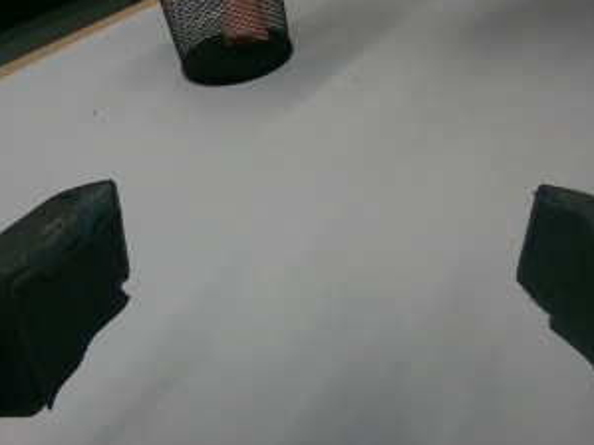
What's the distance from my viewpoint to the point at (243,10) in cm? Approximately 28.6cm
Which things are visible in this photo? A pale flat surface, a dark mesh container with a pinkish-orange item inside it, and two dark gripper fingers are visible.
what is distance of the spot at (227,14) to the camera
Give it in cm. Approximately 28.7cm
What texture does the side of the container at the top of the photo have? The side of the container has an open wire-mesh texture.
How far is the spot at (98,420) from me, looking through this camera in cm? Approximately 14.0cm
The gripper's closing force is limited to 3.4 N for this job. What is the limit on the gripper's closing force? 3.4 N
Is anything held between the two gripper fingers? No, nothing is held between the gripper fingers.
